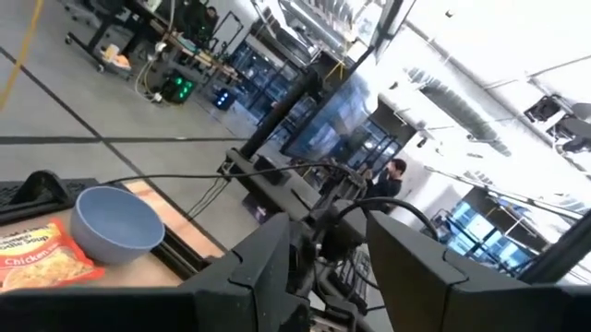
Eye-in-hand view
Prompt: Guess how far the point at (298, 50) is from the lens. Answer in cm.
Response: 491.1 centimeters

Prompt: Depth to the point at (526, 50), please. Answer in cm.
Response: 278.3 centimeters

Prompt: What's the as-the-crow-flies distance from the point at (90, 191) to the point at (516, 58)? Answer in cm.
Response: 367.1 centimeters

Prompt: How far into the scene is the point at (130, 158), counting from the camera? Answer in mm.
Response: 2450 millimeters

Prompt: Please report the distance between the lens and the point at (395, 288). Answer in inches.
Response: 3.2 inches

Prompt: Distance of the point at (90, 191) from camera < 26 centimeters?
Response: No

